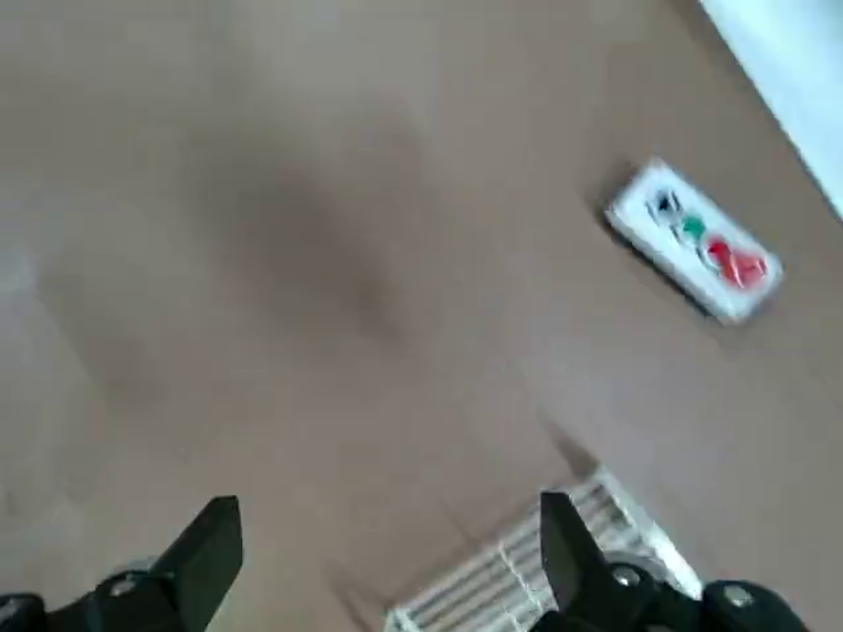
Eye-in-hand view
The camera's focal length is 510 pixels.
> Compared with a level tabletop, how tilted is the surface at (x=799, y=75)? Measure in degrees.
2
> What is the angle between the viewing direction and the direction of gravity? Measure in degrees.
5
